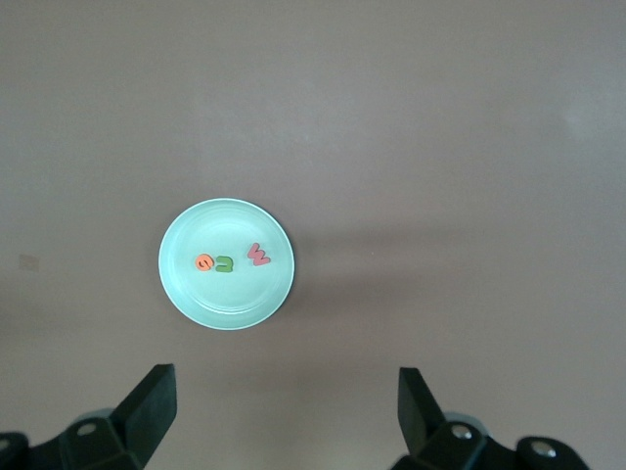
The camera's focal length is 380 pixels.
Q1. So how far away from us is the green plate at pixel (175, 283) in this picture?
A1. Estimated at 22.3 in.

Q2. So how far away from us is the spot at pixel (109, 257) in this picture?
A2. Estimated at 22.6 in.

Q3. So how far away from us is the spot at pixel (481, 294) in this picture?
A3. Estimated at 23.0 in.

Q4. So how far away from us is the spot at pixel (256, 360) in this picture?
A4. Estimated at 23.7 in.

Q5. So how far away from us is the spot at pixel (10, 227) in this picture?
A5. Estimated at 22.3 in.

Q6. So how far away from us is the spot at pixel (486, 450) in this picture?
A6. Estimated at 3.9 in.

